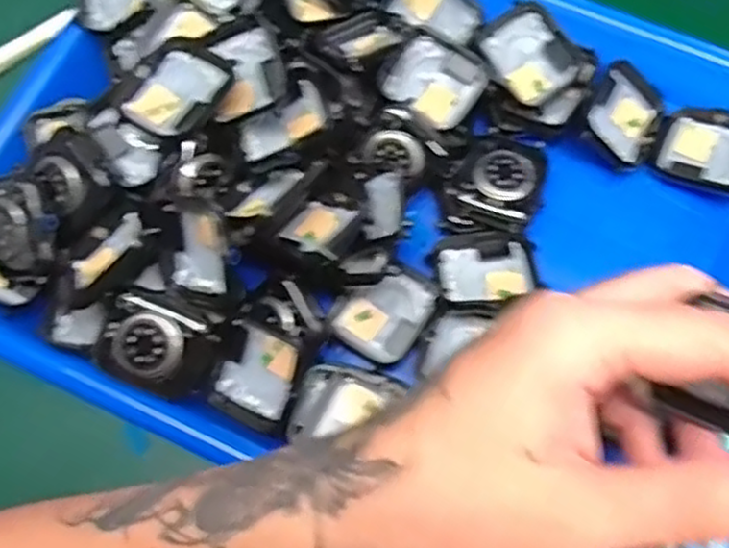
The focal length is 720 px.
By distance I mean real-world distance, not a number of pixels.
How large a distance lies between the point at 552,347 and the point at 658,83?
0.667ft

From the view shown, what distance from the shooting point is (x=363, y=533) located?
184mm

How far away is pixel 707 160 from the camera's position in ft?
1.028

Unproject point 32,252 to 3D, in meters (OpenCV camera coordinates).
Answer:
(-0.134, -0.008, 0.307)

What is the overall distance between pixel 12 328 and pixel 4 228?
4.1 cm

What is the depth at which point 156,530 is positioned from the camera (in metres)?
0.213

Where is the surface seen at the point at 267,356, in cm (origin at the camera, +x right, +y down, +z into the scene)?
(-3.8, 3.3, 29.4)

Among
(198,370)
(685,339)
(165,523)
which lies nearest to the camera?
(685,339)

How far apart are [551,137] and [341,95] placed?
9.6cm

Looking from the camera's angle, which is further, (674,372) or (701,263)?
(701,263)

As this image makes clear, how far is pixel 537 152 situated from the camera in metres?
0.322

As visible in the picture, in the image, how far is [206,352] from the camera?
0.287 m

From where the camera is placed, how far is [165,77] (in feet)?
1.006

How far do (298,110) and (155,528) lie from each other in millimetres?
174

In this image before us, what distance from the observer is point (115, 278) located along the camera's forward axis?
289mm

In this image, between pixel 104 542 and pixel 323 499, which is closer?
pixel 323 499

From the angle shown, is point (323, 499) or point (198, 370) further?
point (198, 370)

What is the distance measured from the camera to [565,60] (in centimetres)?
32.3

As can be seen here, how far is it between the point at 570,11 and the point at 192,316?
212 mm

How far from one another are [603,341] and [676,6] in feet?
3.502

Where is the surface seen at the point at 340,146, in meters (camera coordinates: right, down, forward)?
(-0.009, -0.054, 0.309)

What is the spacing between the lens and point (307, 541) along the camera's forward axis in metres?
0.191

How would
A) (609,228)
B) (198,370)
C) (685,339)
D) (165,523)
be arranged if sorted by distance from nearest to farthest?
(685,339) → (165,523) → (198,370) → (609,228)
